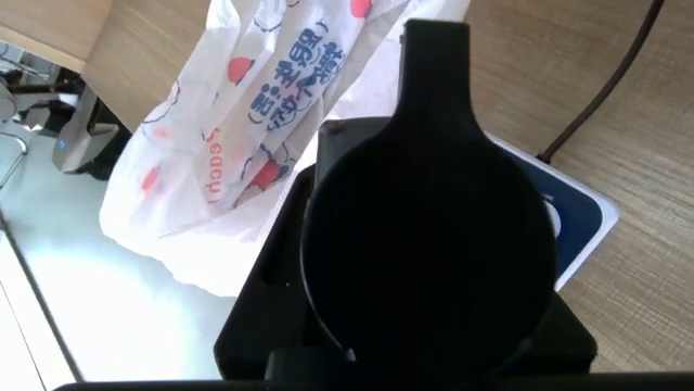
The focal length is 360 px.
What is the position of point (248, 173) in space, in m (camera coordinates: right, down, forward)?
(-0.091, -0.019, 0.333)

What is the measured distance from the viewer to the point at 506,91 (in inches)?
9.65

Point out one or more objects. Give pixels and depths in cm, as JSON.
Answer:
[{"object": "scanner", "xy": [580, 217], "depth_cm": 16.2}]

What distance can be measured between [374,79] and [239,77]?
18.0cm

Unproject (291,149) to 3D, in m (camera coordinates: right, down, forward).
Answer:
(-0.050, -0.040, 0.326)

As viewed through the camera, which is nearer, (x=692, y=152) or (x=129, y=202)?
(x=692, y=152)

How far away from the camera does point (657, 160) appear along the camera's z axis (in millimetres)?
200

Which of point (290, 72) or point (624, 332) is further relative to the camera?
point (290, 72)

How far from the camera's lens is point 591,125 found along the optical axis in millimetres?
219

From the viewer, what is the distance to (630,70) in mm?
212

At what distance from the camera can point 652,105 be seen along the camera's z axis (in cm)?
20.5

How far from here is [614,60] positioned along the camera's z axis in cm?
21.7

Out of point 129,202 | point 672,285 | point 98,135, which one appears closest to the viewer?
point 672,285

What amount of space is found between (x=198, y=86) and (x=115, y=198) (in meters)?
0.124

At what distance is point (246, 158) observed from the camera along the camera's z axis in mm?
331

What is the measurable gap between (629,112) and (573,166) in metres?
0.043

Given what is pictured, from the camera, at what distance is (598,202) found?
158 millimetres
